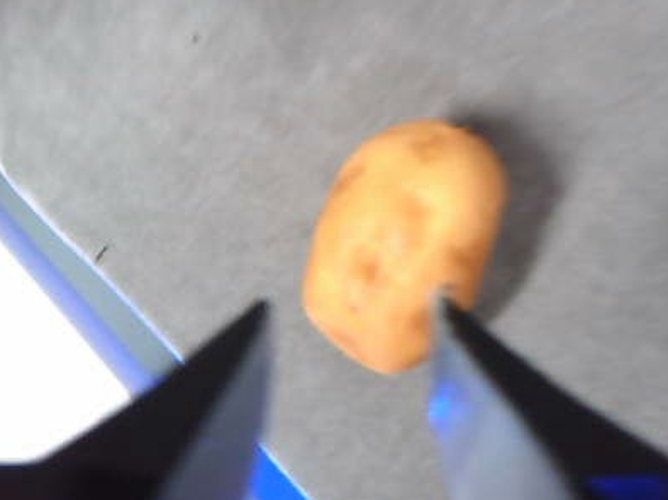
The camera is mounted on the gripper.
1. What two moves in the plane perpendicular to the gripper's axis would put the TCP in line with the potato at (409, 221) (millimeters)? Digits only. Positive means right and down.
[+16, +35]
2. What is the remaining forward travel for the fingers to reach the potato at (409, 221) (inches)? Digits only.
4
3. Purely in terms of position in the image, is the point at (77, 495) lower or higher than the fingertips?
lower
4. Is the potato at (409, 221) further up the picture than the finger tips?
yes
